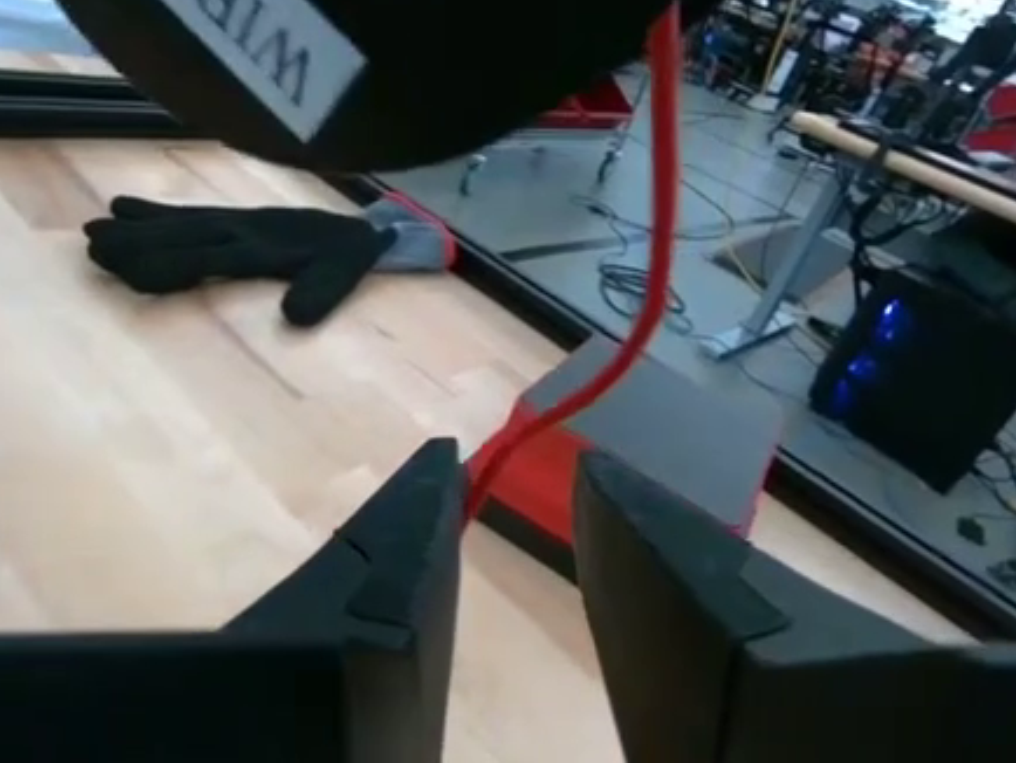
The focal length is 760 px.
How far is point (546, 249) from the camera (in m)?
2.782
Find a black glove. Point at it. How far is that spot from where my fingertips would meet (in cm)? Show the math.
Where the fingertips would meet: at (523, 473), depth ≈ 10.9 cm
Black glove: at (172, 249), depth ≈ 38.6 cm
Ahead = object depth − fingertip depth = 38.6 − 10.9 = 27.7 cm
Right of the fingertips ≈ -15.3 cm
Down from the fingertips ≈ -6.8 cm
Distance = √(ahead² + right² + down²) = √(27.7² + (-15.3)² + (-6.8)²) = 32.4 cm
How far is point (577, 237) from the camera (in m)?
2.992
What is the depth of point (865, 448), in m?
2.200
